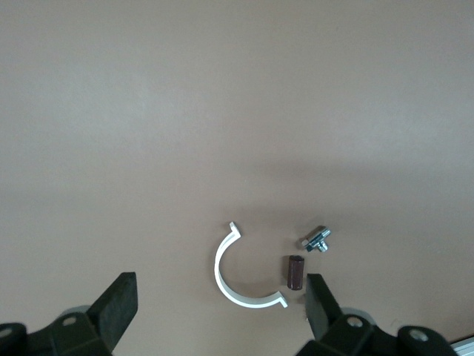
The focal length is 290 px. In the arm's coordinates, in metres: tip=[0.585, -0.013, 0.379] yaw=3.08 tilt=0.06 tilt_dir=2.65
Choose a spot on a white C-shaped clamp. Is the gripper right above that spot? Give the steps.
White C-shaped clamp: at (237, 299)
Going straight down, the gripper lands at: (223, 191)
Error right in the picture ≈ 0.020 m
Error up in the picture ≈ -0.214 m
Picture right, in the arm's axes = (cos(yaw), sin(yaw)) = (cos(3.08), sin(3.08)) = (-0.998, 0.062)
Picture up, in the arm's axes = (-sin(yaw), cos(yaw)) = (-0.062, -0.998)
Move = error right × picture right + error up × picture up = 0.020 × (-0.998, 0.062) + (-0.214) × (-0.062, -0.998) = (-0.007, 0.215) m
New position = tip + move = (0.585, -0.013) + (-0.007, 0.215) = (0.578, 0.202) m
Length of the move = √((-0.007)² + 0.215²) = 0.215 m
Lined up (within 0.02 m)? 0.215 ≥ 0.02, so no
